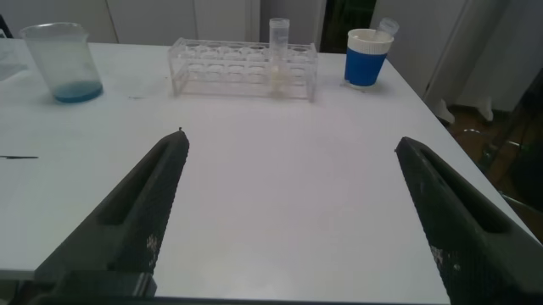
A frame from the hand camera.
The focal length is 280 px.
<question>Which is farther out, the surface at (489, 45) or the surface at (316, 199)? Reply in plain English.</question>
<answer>The surface at (489, 45) is the farther one.</answer>
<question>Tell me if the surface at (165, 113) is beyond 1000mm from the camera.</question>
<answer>No.</answer>
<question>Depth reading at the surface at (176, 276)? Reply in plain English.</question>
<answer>Looks like 227mm.</answer>
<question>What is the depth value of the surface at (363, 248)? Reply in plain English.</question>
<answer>That's 252mm.</answer>
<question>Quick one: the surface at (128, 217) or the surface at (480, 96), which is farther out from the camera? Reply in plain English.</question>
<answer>It would be the surface at (480, 96).</answer>
